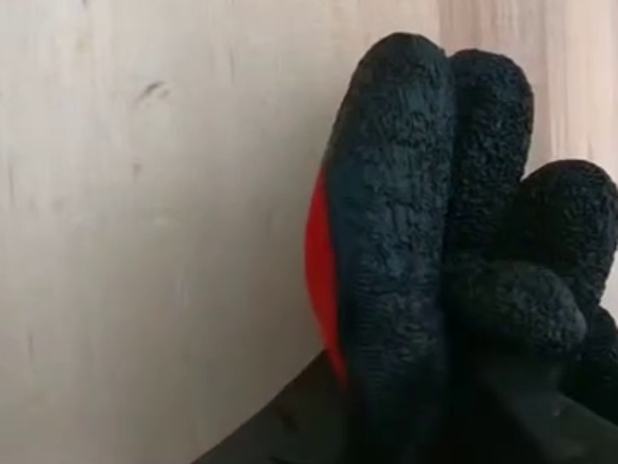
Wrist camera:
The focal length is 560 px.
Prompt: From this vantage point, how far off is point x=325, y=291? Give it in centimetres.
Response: 8.4

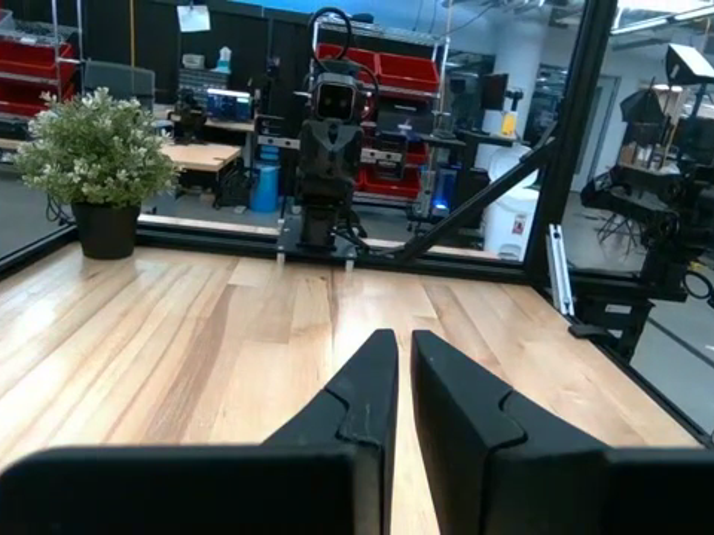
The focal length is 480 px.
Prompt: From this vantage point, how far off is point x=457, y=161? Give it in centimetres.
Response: 430.0

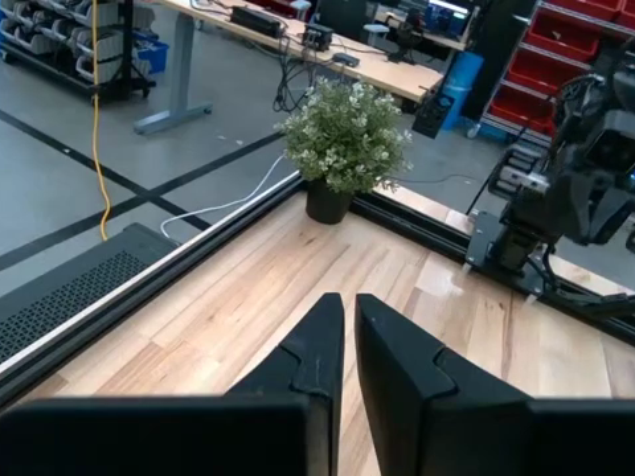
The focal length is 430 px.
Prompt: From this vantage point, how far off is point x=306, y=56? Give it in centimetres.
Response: 198.4

